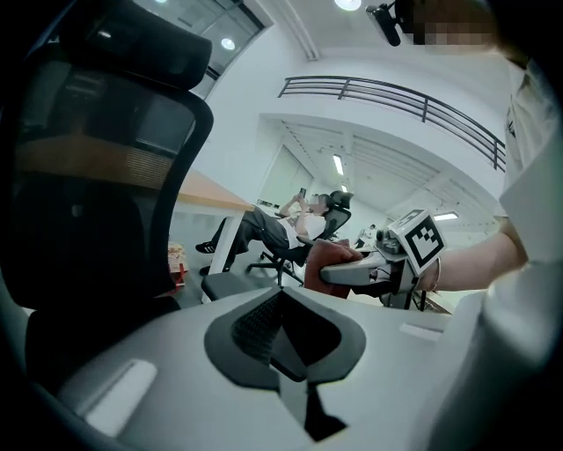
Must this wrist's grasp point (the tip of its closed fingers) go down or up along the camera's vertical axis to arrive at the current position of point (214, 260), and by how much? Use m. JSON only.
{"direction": "down", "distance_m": 0.144}

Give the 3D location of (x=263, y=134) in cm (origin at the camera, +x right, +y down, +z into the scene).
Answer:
(-43.5, -216.7, 288.5)

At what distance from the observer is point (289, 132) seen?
11.067ft

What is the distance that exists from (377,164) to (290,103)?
237.0 cm

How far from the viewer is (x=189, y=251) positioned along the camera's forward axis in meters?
1.134

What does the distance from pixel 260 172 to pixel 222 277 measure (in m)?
3.564

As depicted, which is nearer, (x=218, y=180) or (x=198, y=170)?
(x=198, y=170)

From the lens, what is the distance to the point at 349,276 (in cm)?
17.8

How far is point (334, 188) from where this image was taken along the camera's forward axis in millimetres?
5648

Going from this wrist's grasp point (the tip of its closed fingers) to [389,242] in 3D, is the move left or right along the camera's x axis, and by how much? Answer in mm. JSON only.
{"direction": "right", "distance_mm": 155}

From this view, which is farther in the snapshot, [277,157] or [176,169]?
[277,157]

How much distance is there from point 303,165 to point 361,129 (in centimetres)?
329.9

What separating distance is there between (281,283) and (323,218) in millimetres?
776

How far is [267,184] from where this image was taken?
3.930m

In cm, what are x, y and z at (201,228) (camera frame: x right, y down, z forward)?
(-106.9, 7.0, 162.2)

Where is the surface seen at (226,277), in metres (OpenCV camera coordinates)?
(-0.111, 0.109, 0.248)

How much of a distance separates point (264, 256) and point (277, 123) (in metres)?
3.291

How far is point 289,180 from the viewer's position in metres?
4.692

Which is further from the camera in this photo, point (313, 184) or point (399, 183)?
point (313, 184)

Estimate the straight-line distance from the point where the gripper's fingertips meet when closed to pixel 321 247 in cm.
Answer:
12.3

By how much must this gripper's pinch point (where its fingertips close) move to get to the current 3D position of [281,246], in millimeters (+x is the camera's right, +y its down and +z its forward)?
(-10, 131, 952)

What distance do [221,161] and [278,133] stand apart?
70.57 inches

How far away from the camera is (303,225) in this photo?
117.6 centimetres

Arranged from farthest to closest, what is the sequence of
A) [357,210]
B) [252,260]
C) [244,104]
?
[357,210] → [244,104] → [252,260]

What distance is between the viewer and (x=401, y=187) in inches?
108.78

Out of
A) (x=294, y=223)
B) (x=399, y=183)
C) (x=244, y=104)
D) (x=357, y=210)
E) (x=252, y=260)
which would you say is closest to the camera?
(x=294, y=223)

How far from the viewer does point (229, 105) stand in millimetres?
1949
